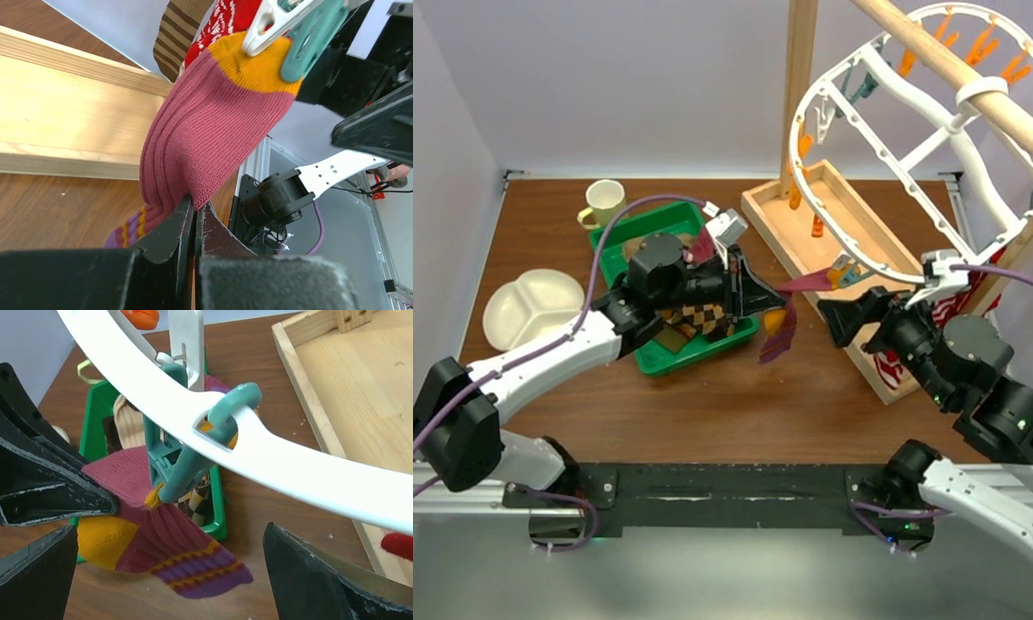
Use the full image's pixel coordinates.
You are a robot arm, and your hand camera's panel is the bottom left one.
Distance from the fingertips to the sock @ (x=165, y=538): 102 millimeters.
